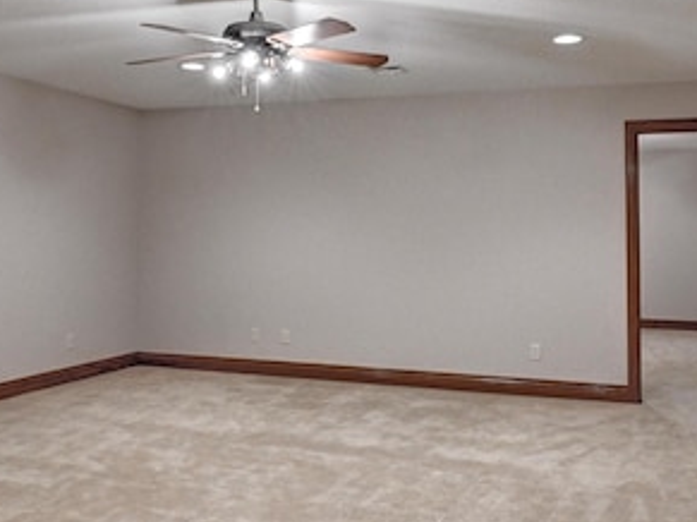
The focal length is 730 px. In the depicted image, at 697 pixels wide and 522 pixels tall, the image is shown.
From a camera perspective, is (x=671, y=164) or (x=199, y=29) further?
(x=671, y=164)

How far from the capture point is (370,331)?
20.6 ft

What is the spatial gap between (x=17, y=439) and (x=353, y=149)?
11.1 feet

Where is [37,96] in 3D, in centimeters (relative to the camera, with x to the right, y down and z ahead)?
(-251, -134, 585)

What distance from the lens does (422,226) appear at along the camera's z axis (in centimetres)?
609

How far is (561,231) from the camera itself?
5687mm

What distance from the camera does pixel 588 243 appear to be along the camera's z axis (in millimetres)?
5612

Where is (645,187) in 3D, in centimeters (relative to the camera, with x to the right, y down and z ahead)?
(405, -101, 974)

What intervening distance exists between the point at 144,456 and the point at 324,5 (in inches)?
104

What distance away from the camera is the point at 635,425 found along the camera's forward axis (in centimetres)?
484

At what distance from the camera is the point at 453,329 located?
6.00 metres

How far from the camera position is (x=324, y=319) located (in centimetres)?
644

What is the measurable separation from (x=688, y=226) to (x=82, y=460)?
8.23 meters

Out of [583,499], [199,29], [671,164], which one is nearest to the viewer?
[583,499]

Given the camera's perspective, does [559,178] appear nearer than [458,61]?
No

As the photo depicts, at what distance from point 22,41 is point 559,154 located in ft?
12.8

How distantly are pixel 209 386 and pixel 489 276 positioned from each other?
246 cm

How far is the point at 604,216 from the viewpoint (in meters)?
5.56

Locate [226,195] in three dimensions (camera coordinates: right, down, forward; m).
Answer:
(-1.13, -0.63, 6.78)

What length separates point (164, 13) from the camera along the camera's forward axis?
3.81 meters

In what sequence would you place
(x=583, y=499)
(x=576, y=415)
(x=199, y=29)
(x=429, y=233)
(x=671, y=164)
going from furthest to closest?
(x=671, y=164) > (x=429, y=233) > (x=576, y=415) > (x=199, y=29) > (x=583, y=499)

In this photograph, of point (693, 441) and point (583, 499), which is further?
point (693, 441)

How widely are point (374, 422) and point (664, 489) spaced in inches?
74.4
